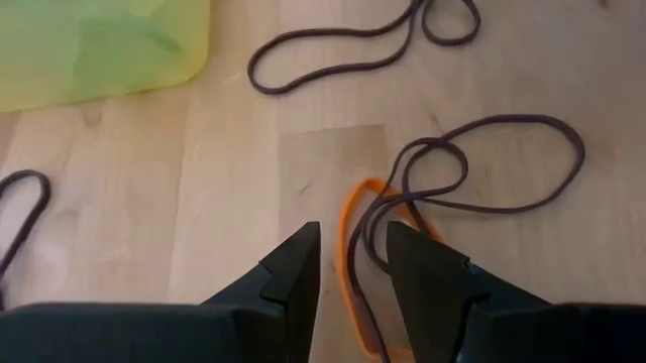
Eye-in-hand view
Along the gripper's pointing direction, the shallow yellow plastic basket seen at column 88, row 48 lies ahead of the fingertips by 5.1cm.
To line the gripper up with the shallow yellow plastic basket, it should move 11.0cm left and 6.3cm up.
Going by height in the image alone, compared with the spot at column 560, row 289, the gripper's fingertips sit higher.
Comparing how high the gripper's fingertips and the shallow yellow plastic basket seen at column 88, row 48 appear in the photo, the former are lower.
